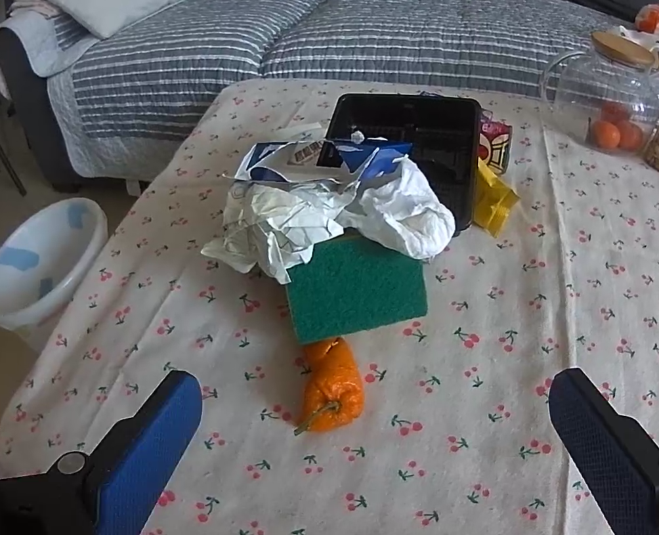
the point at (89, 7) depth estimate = 26.2 inches
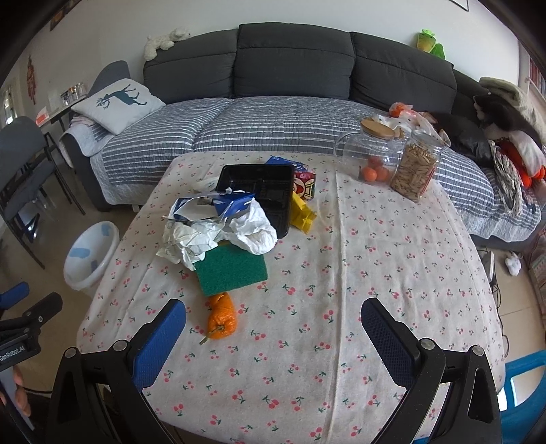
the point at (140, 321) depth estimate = 9.3 inches
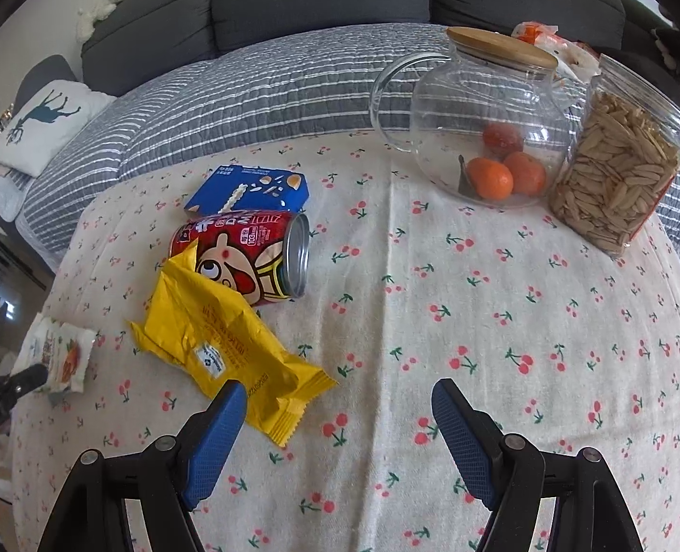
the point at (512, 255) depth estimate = 7.0 inches
